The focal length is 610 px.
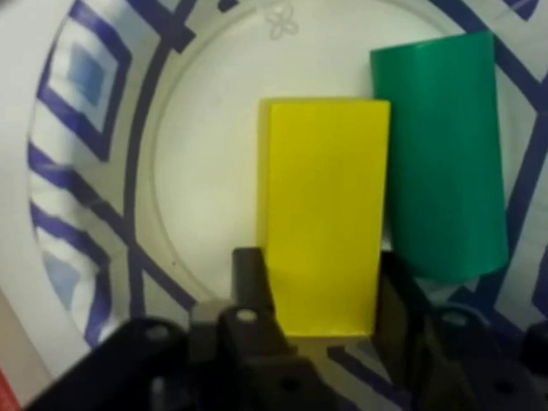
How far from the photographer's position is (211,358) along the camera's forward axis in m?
0.120

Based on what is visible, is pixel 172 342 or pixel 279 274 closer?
pixel 172 342

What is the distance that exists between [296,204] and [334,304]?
28mm

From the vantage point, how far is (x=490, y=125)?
0.533 feet

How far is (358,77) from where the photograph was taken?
7.02 inches

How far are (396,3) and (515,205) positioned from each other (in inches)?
2.53

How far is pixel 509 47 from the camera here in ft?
0.551

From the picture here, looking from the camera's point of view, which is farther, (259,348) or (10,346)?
(10,346)

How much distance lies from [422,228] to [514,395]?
71 millimetres

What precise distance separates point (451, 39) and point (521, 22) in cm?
2.0

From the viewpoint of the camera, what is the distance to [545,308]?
0.543ft

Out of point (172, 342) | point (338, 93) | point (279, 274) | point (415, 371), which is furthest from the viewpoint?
point (338, 93)

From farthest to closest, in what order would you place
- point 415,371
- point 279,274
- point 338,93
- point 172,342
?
point 338,93 > point 279,274 > point 415,371 > point 172,342

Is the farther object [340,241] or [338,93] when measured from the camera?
[338,93]

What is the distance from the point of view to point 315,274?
0.520 feet

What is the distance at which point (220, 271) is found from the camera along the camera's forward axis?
0.606 feet

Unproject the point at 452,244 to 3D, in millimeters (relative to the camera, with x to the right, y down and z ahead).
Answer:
(45, 10, 164)

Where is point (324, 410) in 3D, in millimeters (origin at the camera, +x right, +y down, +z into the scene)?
(7, 31, 92)

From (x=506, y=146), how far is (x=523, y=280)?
0.038 meters

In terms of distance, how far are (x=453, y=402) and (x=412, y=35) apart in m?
0.106

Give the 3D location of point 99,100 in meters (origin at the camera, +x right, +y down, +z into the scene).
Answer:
(-0.043, -0.026, 0.148)

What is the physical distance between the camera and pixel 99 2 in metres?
0.139

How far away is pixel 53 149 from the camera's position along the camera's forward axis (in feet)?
0.463
